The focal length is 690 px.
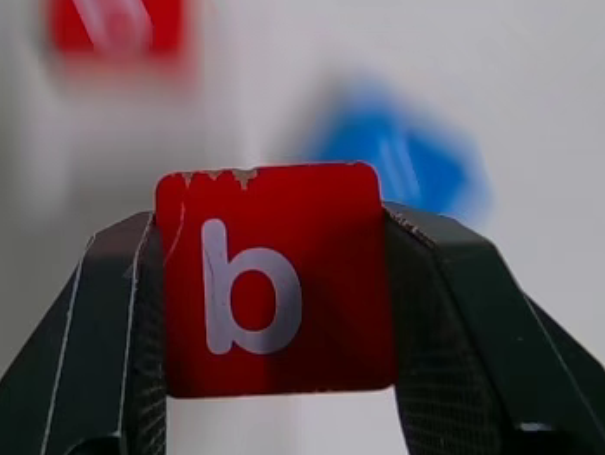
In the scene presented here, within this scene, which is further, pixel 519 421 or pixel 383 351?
pixel 383 351

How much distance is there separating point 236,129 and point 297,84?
0.78 inches

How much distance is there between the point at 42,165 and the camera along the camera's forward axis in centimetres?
15.5

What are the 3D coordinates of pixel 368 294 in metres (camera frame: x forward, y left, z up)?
(0.095, -0.009, -0.009)

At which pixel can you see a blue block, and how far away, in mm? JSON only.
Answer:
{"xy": [396, 165], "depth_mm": 171}

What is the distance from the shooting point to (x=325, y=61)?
17.7 centimetres

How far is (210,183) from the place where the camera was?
0.10m

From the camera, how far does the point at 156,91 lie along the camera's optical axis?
0.536 feet

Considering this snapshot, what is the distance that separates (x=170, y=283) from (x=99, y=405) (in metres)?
0.03

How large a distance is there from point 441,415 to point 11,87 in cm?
12.7

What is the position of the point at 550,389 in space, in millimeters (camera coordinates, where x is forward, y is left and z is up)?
(66, -22, -15)

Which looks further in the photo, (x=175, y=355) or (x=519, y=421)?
(x=175, y=355)

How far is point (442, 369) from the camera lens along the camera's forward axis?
7.5 cm

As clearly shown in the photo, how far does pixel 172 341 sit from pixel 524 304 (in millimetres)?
45

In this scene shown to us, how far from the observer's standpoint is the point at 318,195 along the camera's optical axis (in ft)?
0.32

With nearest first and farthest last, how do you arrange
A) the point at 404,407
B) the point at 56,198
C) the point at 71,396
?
the point at 71,396 < the point at 404,407 < the point at 56,198

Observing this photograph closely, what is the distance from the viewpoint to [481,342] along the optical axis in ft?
0.23

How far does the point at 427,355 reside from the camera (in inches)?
3.14
